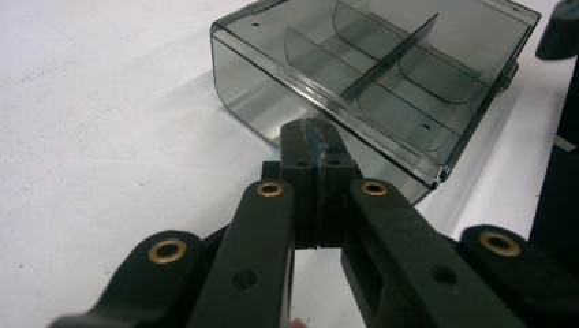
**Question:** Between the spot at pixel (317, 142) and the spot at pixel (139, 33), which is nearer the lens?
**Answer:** spot at pixel (317, 142)

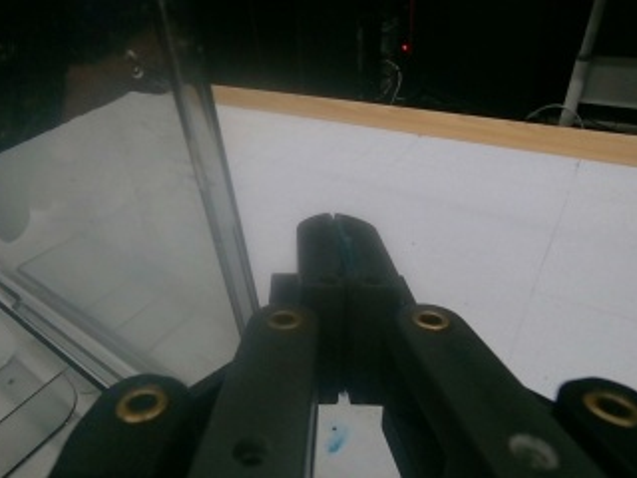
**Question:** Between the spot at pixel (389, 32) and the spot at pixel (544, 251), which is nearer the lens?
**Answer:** spot at pixel (544, 251)

